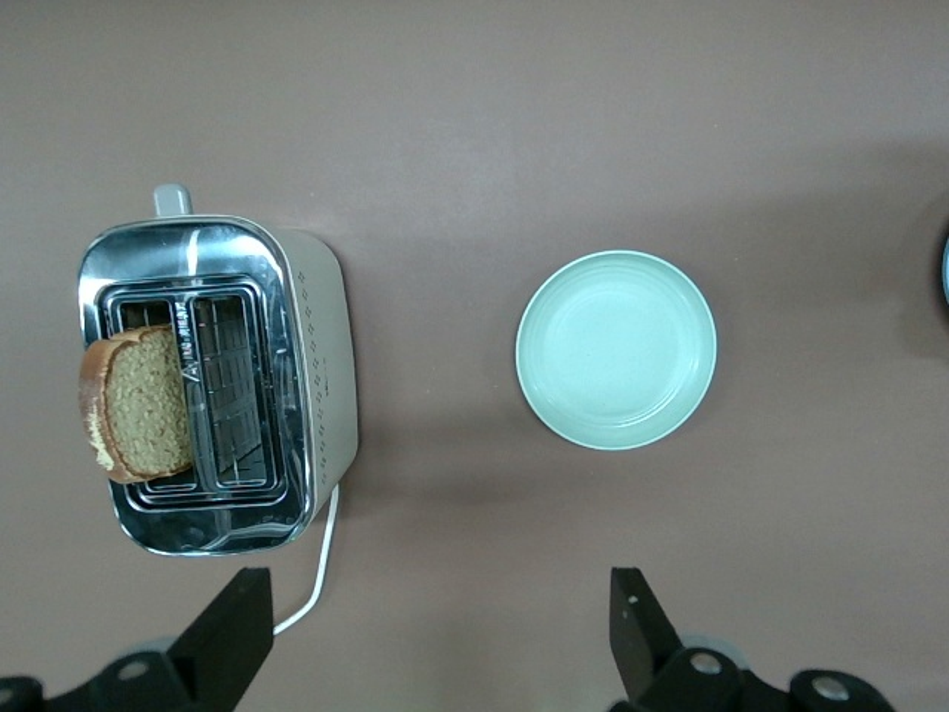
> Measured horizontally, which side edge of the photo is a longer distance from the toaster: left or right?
right
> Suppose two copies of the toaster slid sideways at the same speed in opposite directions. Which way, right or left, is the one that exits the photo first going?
left
